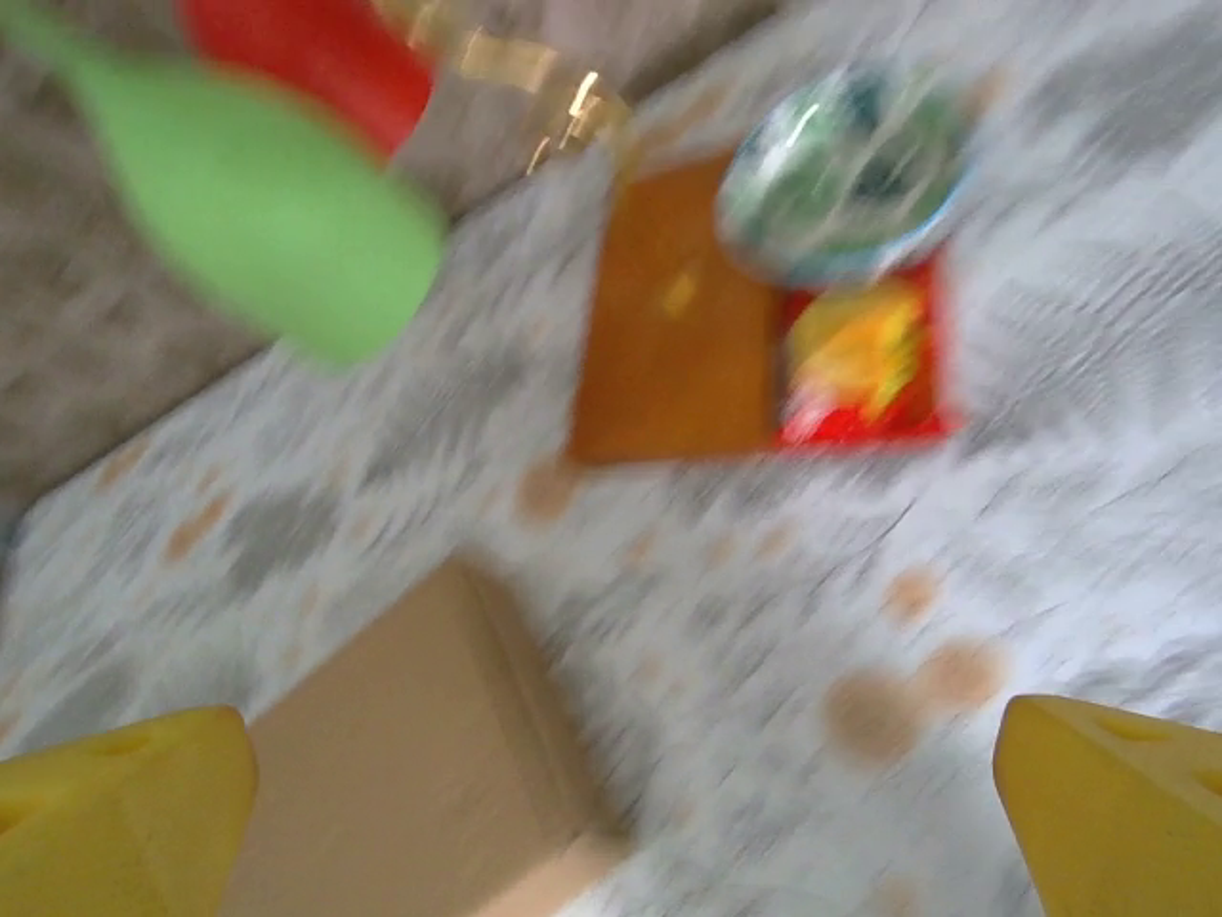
Real-world size, the red snack packet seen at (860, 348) vs the orange-brown board seen at (680, 344): the larger one is the orange-brown board.
Vertical direction in the photo, the box seen at (430, 791) to the leaf-patterned bowl seen at (842, 190): up.
If the box seen at (430, 791) were picked up and set down at the orange-brown board seen at (680, 344), it would have traveled across the image to the right.
Moving the leaf-patterned bowl seen at (842, 190) over to the box seen at (430, 791) requires a horizontal shift in the frame to the left.
Considering only the image's vertical axis, the way the orange-brown board seen at (680, 344) lies from the box seen at (430, 791) is up.
The translation of the orange-brown board seen at (680, 344) that puts it where the red snack packet seen at (860, 348) is, in camera coordinates, is 3.2 inches right, 0.4 inches down and 2.3 inches back.
